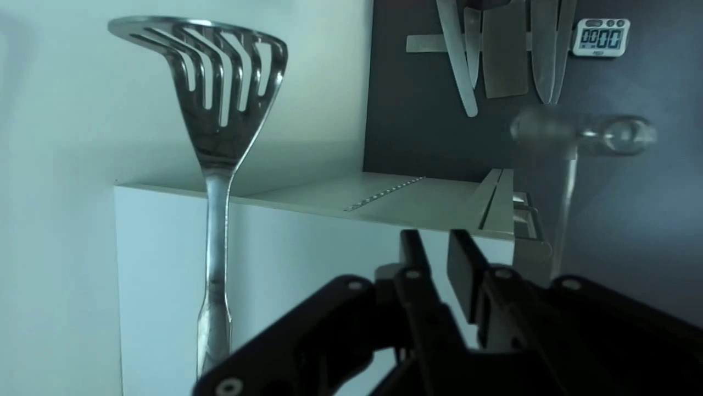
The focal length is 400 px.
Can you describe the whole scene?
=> A black gripper reaches in from the bottom edge, near a white cabinet-like unit and a metal utensil with a slotted head. Beyond it, several knives hang on a dark surface beside a small white digital timer. A blurry, shiny object with a thin stem is on the right.
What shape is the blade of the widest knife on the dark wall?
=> Roughly rectangular
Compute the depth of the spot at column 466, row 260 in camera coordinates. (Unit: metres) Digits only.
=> 0.151
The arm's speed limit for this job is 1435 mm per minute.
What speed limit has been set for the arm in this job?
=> The arm's speed limit is 1435 mm per minute.
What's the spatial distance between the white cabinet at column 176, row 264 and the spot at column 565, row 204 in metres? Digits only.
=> 0.722
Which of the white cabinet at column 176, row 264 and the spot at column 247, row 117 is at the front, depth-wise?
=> spot at column 247, row 117
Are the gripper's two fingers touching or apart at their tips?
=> Apart, with a gap between them
